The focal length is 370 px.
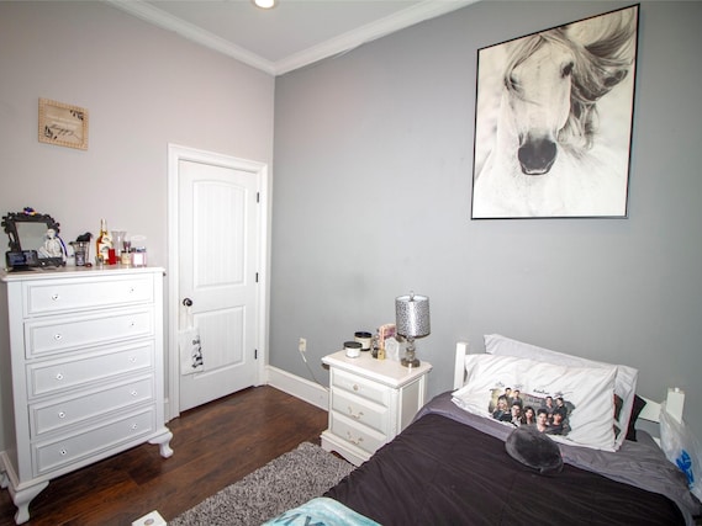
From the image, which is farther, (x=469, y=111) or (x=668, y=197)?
(x=469, y=111)

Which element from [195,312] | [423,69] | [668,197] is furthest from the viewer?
[195,312]

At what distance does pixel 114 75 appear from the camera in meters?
2.32

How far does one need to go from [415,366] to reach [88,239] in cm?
216

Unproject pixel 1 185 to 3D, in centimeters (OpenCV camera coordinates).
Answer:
(-193, -43, 193)

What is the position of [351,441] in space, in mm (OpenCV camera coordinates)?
(-5, 1126, 2305)

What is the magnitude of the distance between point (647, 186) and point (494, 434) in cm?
135

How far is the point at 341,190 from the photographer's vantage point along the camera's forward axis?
2.91 metres

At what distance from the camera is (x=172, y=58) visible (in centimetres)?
259

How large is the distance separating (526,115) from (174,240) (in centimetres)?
246

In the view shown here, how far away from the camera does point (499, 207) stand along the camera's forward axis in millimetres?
2162

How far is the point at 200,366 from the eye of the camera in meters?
2.83

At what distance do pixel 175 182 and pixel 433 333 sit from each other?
214cm

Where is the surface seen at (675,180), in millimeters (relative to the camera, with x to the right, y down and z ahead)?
(1457, -372, 1721)

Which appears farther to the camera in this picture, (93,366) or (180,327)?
(180,327)

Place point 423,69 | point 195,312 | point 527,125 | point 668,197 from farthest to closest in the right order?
point 195,312 > point 423,69 > point 527,125 > point 668,197

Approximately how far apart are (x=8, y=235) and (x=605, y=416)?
311cm

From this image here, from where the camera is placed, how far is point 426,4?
2334 mm

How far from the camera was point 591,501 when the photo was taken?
4.12ft

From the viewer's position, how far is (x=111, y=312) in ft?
6.57

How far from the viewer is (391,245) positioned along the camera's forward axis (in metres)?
2.64

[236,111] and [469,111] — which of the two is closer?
[469,111]

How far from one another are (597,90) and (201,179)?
2.60 metres
